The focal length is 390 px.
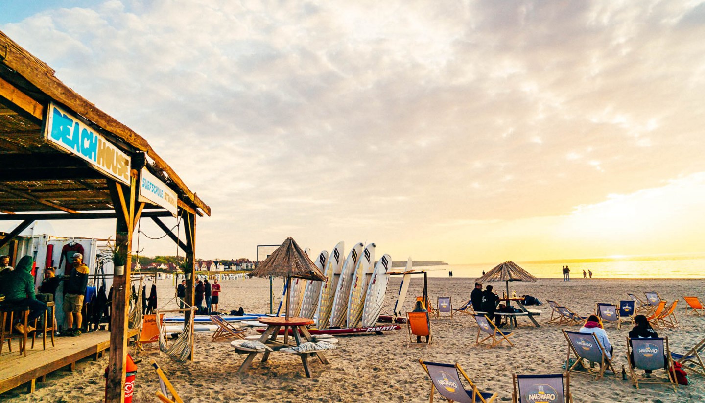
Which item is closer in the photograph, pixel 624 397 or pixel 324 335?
pixel 624 397

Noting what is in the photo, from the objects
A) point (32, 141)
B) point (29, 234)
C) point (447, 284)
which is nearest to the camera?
point (32, 141)

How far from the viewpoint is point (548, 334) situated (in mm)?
10312

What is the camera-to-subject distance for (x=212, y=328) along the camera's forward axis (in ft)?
37.7

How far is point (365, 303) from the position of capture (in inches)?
456

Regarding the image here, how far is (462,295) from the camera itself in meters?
23.4

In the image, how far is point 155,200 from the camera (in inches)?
223

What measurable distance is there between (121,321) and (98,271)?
6.80 meters

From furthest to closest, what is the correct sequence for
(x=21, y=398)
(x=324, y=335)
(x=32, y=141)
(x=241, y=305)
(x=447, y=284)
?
(x=447, y=284)
(x=241, y=305)
(x=324, y=335)
(x=21, y=398)
(x=32, y=141)

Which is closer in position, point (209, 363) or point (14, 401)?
point (14, 401)

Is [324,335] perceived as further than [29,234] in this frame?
No

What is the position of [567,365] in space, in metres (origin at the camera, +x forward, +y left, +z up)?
(6.48, -3.52, -2.68)

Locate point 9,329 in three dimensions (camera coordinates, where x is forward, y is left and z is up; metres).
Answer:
(7.20, 6.27, -2.34)

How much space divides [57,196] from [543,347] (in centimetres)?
1008

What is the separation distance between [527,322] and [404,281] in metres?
4.12

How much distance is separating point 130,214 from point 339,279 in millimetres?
8311

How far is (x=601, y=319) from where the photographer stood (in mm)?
11195

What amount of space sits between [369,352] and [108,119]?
6764 mm

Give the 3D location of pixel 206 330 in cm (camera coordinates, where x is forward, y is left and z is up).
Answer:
(1110, 411, -363)

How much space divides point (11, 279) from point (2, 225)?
11.9 ft

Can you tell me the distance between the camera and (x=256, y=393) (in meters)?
5.77

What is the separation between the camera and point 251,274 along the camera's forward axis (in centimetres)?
744

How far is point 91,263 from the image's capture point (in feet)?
33.0
